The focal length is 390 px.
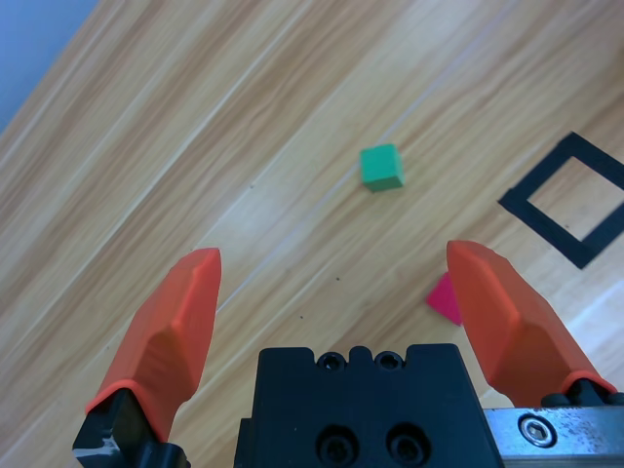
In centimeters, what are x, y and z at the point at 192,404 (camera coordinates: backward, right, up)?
(-52.4, -16.3, -23.0)

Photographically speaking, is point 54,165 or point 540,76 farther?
point 54,165

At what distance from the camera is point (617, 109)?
38.2 cm

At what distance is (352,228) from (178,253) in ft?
0.90

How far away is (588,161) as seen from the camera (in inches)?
15.12

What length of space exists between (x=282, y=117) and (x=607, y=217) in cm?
40.5

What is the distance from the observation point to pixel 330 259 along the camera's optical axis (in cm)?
48.1

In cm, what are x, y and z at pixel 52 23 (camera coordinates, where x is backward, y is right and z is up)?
(-80.0, -54.6, 45.0)

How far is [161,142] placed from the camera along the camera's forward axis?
25.13 inches

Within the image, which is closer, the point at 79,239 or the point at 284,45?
the point at 284,45

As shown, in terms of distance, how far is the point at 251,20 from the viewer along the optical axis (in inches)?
23.75

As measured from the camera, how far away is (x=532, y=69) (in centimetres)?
42.1

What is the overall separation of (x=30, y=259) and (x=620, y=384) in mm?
909

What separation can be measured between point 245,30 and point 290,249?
0.36 meters

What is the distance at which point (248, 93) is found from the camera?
580mm

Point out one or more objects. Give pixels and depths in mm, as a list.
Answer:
- green cube [380,167]: 431 mm
- blue floor [33,44]: 809 mm
- red cube [444,298]: 379 mm
- square [575,243]: 376 mm

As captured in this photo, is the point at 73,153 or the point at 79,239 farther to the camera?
the point at 73,153

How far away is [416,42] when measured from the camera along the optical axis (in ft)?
1.58
